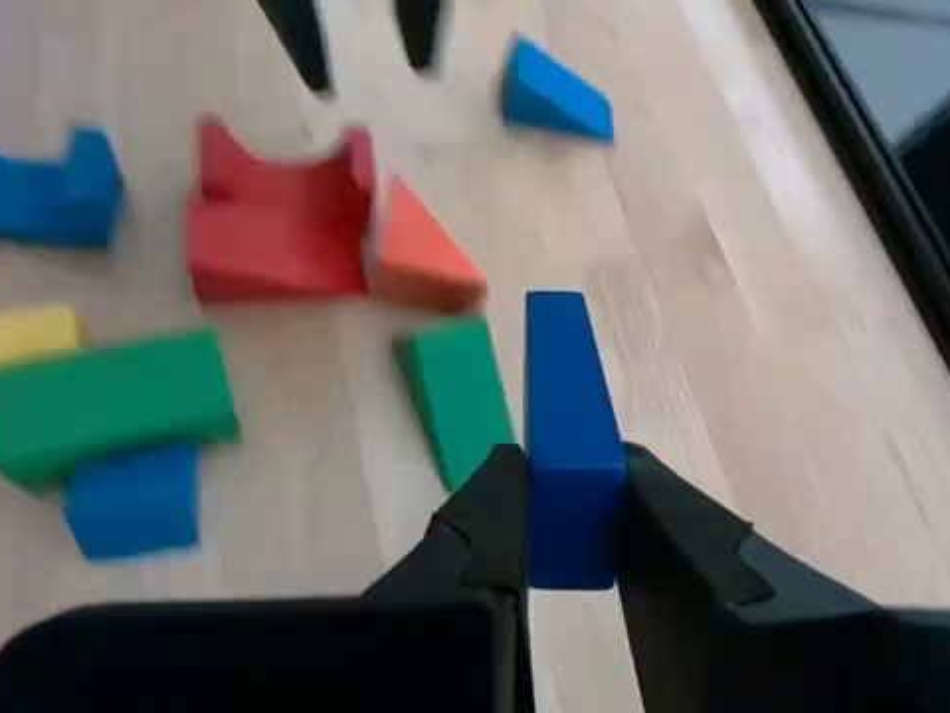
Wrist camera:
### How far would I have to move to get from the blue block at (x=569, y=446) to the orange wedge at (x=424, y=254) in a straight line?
14.9 centimeters

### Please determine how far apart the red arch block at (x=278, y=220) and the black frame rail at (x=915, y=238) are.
31.7 centimeters

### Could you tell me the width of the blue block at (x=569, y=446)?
1.4 centimeters

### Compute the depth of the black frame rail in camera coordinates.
34.0 centimeters

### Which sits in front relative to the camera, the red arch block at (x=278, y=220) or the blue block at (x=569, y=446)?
the blue block

